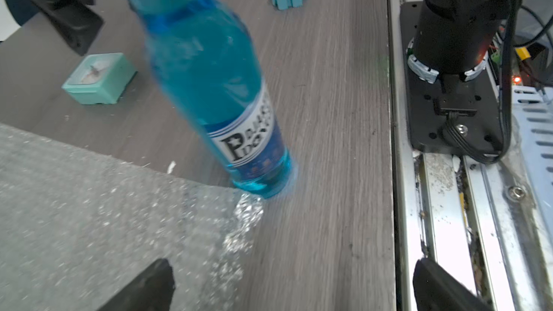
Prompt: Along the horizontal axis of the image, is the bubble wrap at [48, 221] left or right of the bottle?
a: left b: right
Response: a

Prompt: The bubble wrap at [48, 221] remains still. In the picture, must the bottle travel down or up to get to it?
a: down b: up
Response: a

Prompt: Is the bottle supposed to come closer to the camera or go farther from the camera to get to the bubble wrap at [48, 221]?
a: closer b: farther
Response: b

